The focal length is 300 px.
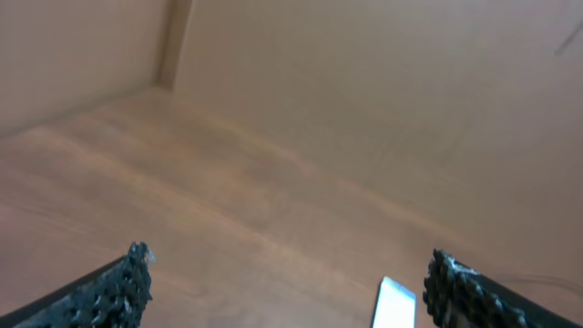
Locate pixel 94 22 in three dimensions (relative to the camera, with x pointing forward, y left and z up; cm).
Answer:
(62.9, 42.5, 30.5)

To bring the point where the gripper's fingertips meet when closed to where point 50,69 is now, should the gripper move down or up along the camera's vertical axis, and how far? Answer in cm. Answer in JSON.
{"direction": "up", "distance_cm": 22.3}

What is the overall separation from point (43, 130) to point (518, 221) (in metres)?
1.208

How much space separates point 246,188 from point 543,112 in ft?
2.452

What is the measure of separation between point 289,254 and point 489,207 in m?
0.644

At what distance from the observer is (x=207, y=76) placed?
87.4 cm

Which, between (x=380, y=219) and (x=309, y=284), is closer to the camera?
(x=309, y=284)

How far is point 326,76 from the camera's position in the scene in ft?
2.619

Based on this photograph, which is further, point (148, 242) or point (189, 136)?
point (189, 136)

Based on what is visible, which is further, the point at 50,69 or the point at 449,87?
the point at 449,87

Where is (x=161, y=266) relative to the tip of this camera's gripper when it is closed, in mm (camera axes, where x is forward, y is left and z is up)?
(359, 200, -124)

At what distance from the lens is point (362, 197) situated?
2.781ft

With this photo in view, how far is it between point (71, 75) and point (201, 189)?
0.376m

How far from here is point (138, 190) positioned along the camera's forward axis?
555 millimetres

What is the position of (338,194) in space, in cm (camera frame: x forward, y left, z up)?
(81.4, -12.6, -8.3)

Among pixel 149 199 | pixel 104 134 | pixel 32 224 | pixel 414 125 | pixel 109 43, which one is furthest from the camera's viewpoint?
pixel 414 125

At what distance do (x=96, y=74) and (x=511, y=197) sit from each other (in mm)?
1132

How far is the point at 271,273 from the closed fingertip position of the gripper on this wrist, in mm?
456

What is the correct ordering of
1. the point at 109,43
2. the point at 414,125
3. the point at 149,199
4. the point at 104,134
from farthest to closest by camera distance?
the point at 414,125, the point at 109,43, the point at 104,134, the point at 149,199

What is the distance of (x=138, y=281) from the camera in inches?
3.51

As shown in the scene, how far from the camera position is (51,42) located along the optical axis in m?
0.563

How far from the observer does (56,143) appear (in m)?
0.572

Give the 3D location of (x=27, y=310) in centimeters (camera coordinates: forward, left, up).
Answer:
(5.9, 5.3, -2.9)

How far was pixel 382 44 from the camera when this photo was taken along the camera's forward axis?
736 mm

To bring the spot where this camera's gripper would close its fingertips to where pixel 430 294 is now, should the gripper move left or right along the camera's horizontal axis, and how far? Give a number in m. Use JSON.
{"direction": "right", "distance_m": 0.047}

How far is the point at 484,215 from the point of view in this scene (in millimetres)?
865

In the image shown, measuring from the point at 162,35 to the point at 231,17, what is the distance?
227 millimetres
